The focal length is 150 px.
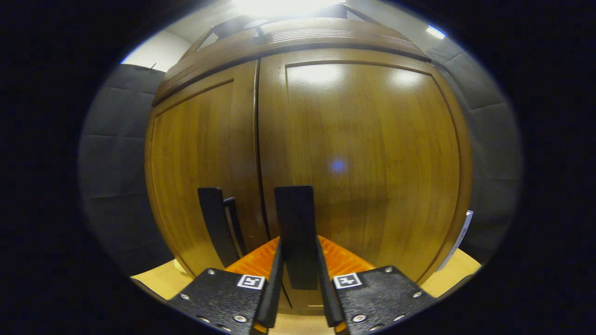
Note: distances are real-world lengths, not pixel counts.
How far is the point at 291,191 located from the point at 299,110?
12.5 cm

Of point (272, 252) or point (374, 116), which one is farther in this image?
point (374, 116)

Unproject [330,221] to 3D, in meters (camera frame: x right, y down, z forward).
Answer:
(0.041, 0.075, 0.182)

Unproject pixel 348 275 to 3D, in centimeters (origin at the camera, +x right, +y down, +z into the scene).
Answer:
(3.1, 7.3, 6.7)

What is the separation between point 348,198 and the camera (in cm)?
17.3

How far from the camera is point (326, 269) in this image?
0.08m

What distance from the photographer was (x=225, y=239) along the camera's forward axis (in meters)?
0.14

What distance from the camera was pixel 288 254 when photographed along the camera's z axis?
0.429 feet

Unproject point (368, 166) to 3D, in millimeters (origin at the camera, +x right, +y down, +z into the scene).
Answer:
(87, -7, 172)

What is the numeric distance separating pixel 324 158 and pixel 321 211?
0.08 metres

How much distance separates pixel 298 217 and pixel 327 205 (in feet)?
0.20

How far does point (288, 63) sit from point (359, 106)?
14.2 centimetres

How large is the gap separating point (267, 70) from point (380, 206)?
0.28 meters

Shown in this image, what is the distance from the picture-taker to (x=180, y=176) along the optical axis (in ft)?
0.63

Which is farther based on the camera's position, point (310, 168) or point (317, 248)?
point (310, 168)

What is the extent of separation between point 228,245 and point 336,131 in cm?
20.8

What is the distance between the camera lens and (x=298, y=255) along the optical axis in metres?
0.13

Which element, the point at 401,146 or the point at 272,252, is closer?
the point at 272,252

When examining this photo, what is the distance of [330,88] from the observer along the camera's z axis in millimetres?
178

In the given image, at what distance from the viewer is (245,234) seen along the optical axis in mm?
198

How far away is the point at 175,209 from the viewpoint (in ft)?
0.65
